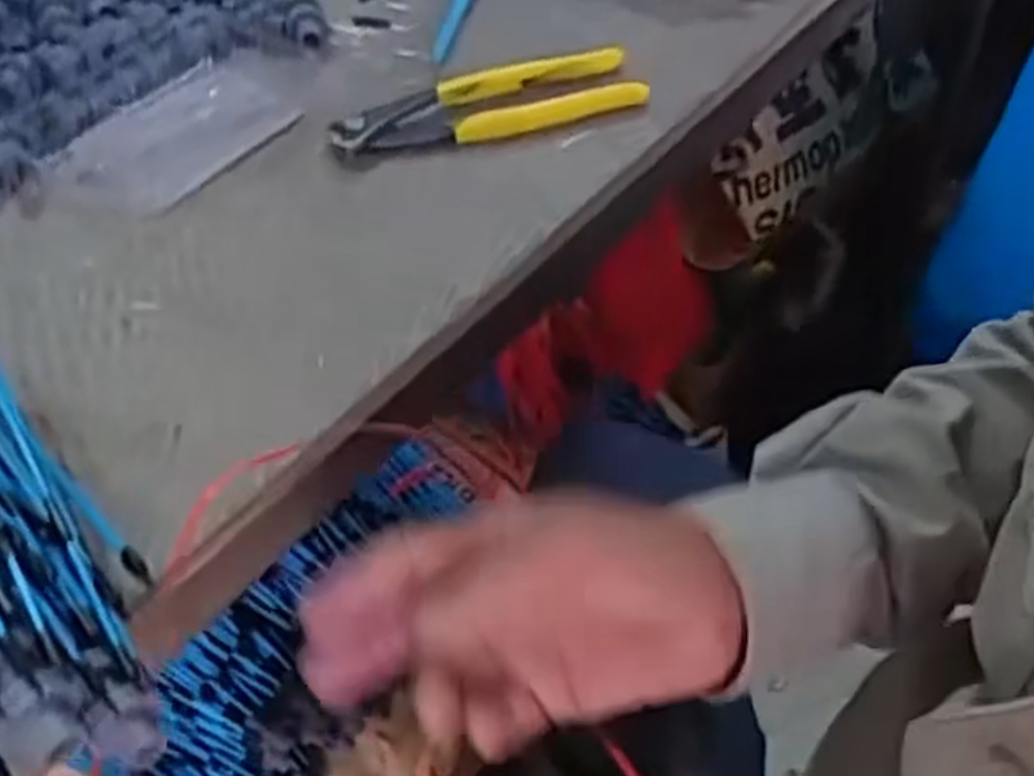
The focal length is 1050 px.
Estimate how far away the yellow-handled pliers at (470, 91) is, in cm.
55.9
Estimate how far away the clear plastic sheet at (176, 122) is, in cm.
55.4
